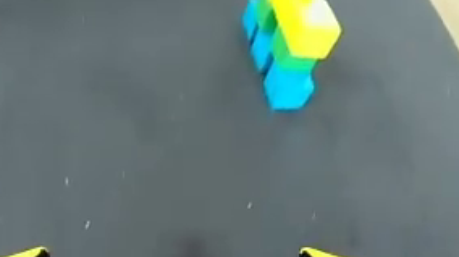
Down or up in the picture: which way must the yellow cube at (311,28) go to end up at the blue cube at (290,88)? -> down
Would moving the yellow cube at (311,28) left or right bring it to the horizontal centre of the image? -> left
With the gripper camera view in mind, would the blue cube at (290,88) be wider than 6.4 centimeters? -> no
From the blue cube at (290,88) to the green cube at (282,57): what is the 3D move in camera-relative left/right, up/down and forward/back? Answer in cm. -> 0.9 centimeters left / 2.3 centimeters up / 1.1 centimeters back
